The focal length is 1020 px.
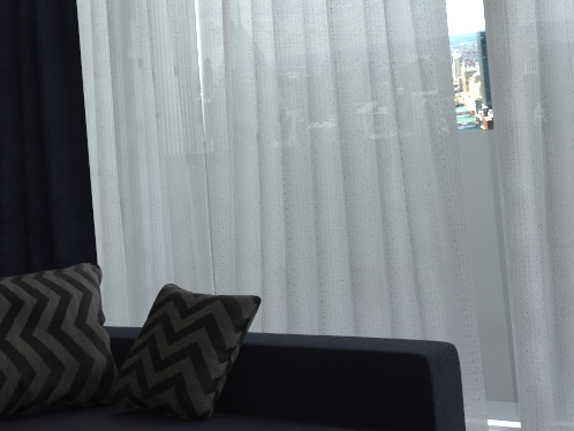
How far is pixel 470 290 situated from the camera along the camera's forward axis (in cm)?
337

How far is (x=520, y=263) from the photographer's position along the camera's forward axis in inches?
126

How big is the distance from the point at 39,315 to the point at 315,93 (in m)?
1.20

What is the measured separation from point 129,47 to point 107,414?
166 cm

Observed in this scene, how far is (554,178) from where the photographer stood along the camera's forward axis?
3064mm

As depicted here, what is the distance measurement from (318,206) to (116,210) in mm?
1067

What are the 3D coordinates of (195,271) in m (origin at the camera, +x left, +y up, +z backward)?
(0.36, -0.21, -4.12)

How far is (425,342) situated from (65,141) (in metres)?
2.13

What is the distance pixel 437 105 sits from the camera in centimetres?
338

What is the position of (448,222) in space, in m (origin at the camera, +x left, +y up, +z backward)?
(-0.54, -0.02, -3.40)

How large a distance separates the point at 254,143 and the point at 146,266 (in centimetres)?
76

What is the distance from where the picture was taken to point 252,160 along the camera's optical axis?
3906 mm

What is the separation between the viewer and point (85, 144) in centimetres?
432

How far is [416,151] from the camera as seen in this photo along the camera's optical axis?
3447mm

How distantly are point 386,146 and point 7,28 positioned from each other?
1976mm

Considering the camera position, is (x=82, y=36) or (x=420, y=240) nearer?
(x=420, y=240)

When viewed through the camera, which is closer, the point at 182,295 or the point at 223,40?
the point at 182,295

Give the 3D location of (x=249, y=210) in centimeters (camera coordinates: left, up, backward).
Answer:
(14, 2, -391)

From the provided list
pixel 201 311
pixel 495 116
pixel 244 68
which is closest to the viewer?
pixel 201 311

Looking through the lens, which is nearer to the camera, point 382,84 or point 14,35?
point 382,84

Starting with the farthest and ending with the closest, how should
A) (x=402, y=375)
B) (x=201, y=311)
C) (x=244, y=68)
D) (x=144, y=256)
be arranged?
(x=144, y=256), (x=244, y=68), (x=201, y=311), (x=402, y=375)

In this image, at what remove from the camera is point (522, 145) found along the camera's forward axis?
3170mm

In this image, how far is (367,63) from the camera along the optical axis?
3.57 m
